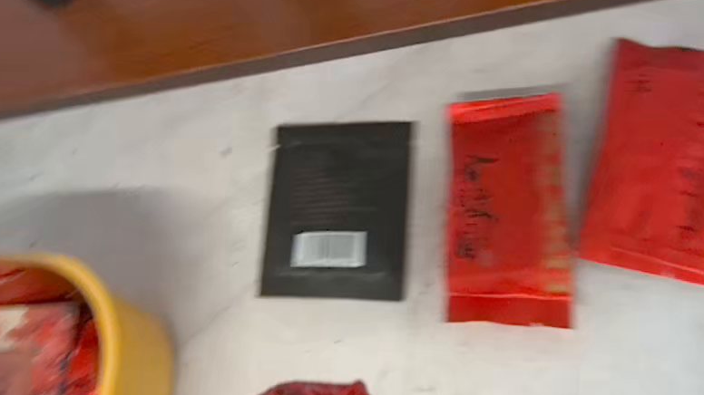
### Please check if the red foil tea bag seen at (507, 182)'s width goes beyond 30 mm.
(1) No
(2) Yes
(2)

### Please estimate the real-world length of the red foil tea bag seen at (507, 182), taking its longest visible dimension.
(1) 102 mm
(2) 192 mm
(1)

